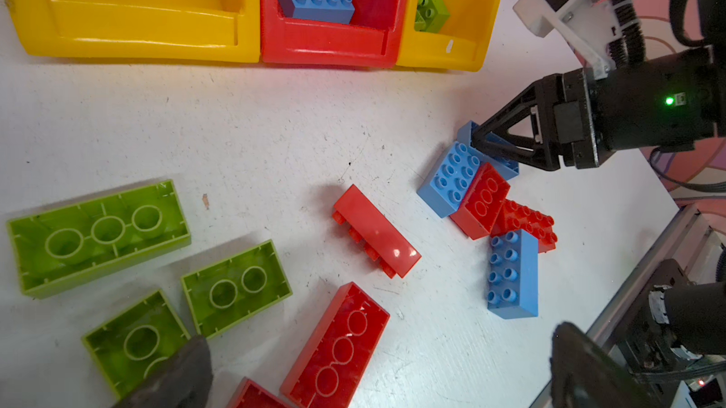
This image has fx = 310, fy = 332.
Between the red lego seen at (387, 246) and the green brick seen at (79, 243), the more distant from the lens is the red lego.
Going straight from the green brick seen at (79, 243) to the red lego seen at (387, 246) covers 0.161 metres.
A grasp on the green brick seen at (79, 243) requires a jaw opening of about 0.034 metres.
